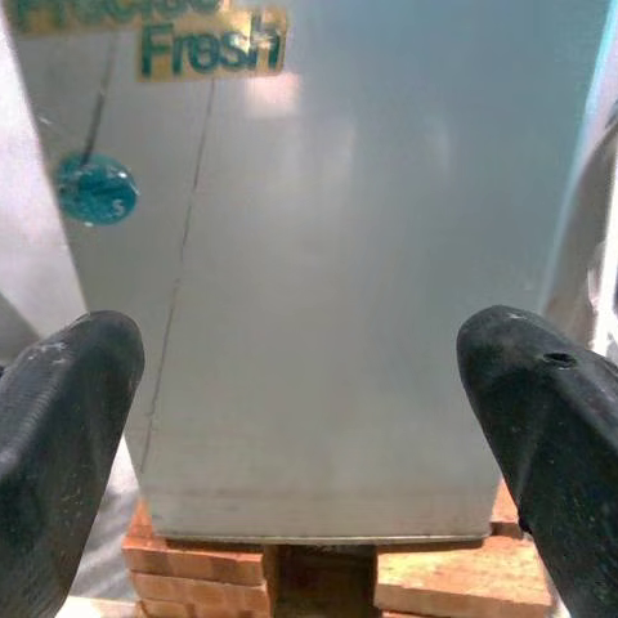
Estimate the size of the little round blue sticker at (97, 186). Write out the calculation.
Real span ≈ 6.4 cm
Edge pixels: (97, 155), (97, 225)
Span in pixels = 225 - 155 = 70 px
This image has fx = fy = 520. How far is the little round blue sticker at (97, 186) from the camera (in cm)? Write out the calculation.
Depth = focal length × real span / span in pixels = 520 × 6.4 / 70 = 47.5 cm
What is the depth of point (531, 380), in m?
0.078
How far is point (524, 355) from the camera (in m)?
0.082
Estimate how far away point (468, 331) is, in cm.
10.2
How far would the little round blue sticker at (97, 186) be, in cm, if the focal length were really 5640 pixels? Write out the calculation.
Depth = focal length × real span / span in pixels = 5640 × 6.4 / 70 = 515.7 cm
